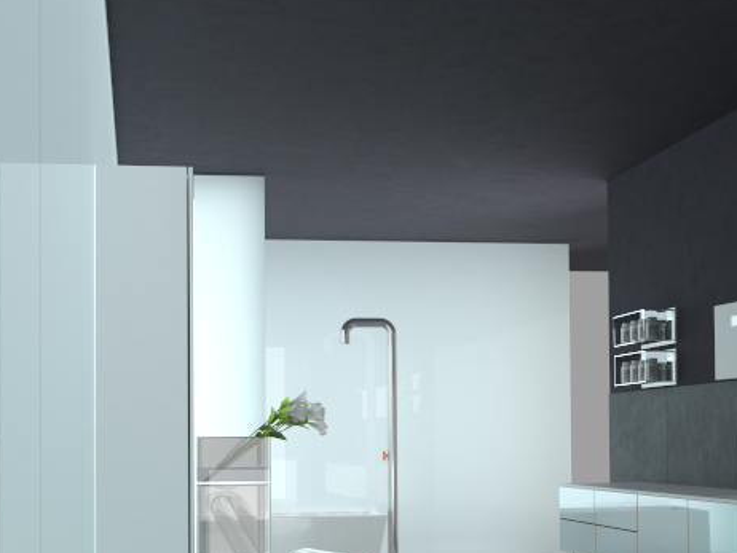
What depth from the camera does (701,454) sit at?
10601mm

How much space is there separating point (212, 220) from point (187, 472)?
6805 millimetres

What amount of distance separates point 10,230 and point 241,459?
955 cm

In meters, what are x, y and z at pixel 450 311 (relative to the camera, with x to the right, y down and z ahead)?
(0.96, 0.41, 16.55)

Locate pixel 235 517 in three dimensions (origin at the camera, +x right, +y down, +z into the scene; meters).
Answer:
(-1.08, 1.94, 11.31)

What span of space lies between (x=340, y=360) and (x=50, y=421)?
13484mm

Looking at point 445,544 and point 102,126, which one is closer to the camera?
point 102,126

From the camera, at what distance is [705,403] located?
10543mm

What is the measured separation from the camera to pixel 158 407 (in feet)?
18.7

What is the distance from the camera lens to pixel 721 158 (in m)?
10.4

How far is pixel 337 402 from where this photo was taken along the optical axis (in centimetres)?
1621

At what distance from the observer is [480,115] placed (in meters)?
10.3

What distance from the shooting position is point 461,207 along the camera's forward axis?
14336 millimetres

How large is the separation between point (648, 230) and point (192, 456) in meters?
6.99

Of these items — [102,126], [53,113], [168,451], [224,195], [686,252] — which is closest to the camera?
[53,113]

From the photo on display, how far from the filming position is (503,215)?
48.7 ft

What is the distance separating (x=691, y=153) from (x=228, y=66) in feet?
13.0

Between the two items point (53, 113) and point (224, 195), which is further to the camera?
point (224, 195)

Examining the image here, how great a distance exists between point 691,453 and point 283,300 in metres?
6.56

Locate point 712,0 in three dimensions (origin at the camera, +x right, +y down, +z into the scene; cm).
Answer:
(184, -147, 773)

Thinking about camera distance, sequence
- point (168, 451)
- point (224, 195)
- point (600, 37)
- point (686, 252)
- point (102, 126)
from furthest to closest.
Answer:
point (224, 195), point (686, 252), point (600, 37), point (102, 126), point (168, 451)

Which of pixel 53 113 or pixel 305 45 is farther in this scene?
pixel 305 45

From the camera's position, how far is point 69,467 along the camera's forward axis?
11.7 ft
